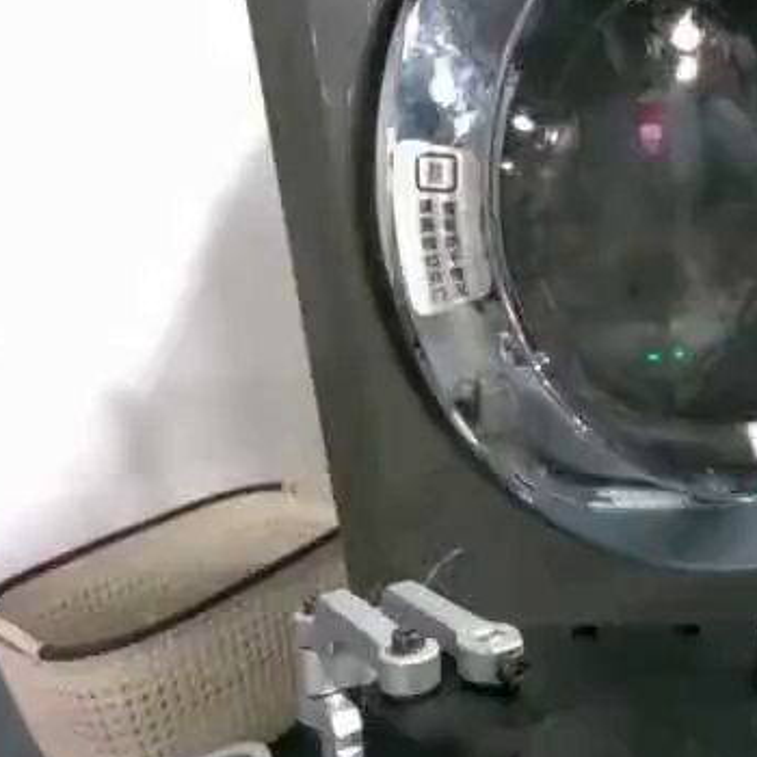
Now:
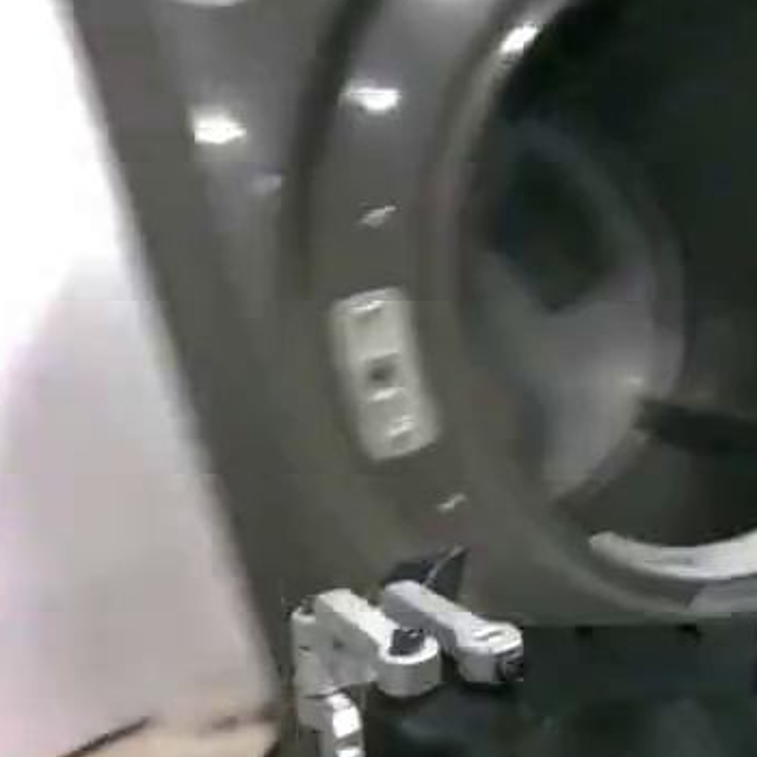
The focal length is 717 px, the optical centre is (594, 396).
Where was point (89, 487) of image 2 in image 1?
[266, 305]
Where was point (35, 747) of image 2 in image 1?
[212, 492]
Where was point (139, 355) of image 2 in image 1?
hidden
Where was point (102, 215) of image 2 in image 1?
hidden
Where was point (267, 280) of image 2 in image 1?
[346, 150]
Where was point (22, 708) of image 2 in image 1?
[206, 461]
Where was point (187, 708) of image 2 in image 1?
[308, 484]
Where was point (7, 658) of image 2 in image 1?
[199, 422]
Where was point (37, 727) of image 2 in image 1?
[214, 478]
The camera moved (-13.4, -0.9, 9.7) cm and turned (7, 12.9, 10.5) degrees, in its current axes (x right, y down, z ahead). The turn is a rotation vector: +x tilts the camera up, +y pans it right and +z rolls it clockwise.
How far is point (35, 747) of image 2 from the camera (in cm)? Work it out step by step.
In image 1: (212, 492)
Lens distortion: small
With the camera's turn undone = (212, 492) rotated by (-7, -12.9, -10.5) degrees = (-6, 707)
Disparity in x = -6 - 35 = -41 px
Pixels from centre = -6 - 594 = -600 px
Depth = (focal length * move right - pixels from centre * move ahead) / disparity = (717 * (-13.4) - (-600) * 9.7) / (-41) = (-9607.8 - (-5820)) / (-41) = -3787.8 / (-41) = 92.4 cm
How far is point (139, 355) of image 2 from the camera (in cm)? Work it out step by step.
In image 1: hidden, so can't triangulate
Depth ≈ 94.5 cm
